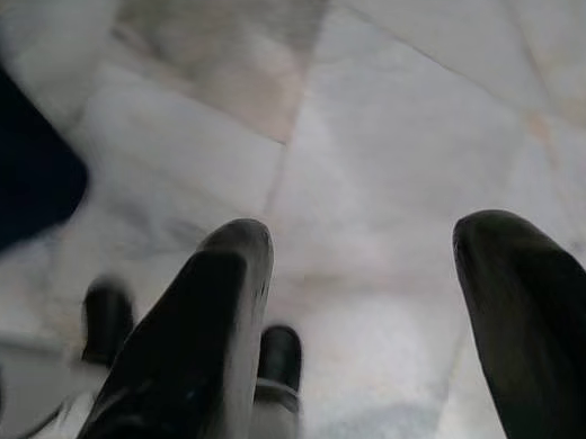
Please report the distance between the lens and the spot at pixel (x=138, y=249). Around 68 cm.
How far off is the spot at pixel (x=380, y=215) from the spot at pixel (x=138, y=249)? Roughly 36 cm in a straight line.
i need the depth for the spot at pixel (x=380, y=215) Looks like 66 cm.
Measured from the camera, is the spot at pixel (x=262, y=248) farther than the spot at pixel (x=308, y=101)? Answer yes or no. No
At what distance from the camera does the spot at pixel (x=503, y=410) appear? Looks like 7 cm.
